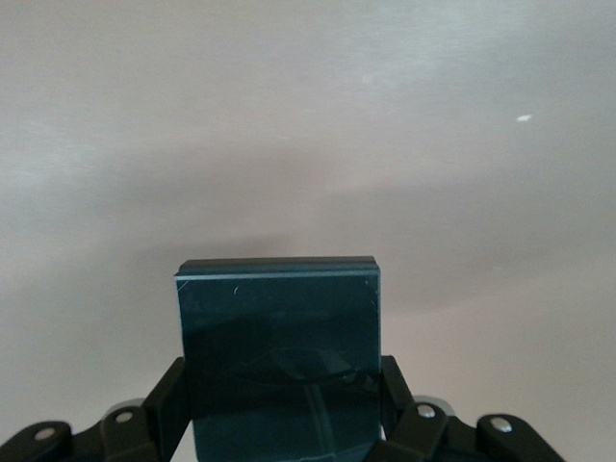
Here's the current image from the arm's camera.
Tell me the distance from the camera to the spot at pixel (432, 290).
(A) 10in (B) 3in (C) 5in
(A) 10in
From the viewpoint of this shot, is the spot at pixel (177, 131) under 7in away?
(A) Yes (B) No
(B) No
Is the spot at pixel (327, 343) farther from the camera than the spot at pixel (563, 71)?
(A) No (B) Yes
(A) No
